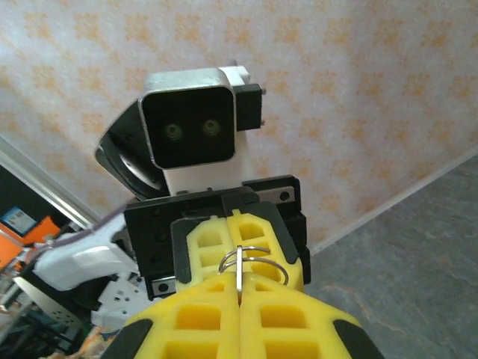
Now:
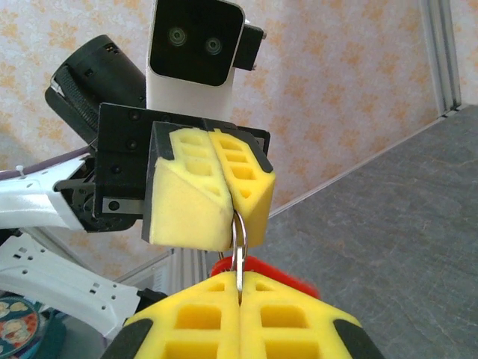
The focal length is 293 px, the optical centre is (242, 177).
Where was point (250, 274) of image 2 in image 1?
on the gripper
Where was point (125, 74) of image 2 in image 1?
moved
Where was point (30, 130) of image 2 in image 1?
hidden
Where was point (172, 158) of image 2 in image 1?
moved
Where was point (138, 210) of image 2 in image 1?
hidden
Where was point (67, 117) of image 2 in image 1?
moved
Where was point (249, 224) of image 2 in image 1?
moved
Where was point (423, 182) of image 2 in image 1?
out of view
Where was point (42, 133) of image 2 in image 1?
hidden
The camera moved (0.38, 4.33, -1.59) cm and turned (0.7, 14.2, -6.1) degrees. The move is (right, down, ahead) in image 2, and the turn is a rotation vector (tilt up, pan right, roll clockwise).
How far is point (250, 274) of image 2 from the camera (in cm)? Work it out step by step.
Match in image 1: it moves with the camera, so can't triangulate
Depth ≈ 8.7 cm
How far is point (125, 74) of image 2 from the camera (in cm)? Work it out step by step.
Match in image 1: it moved, so can't triangulate
Depth ≈ 21.8 cm
